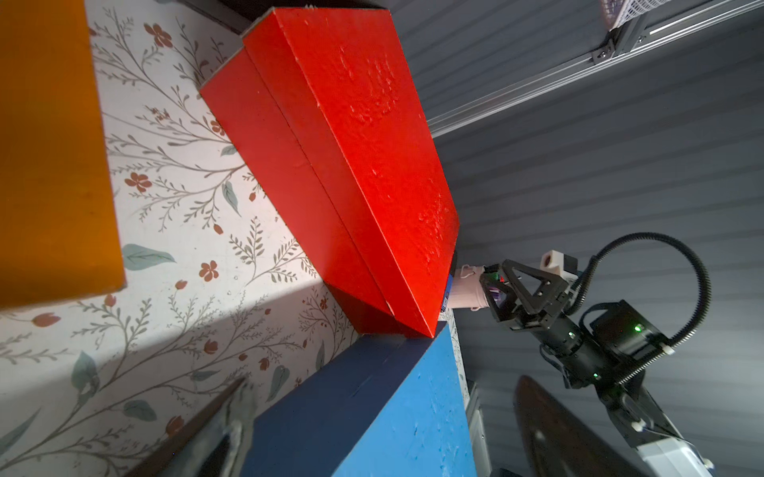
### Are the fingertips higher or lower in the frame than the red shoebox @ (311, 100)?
lower

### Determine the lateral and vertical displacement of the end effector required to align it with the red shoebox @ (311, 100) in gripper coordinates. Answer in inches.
2 left / 3 up

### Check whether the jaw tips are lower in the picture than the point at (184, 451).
no

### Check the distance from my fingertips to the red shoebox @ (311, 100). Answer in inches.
8

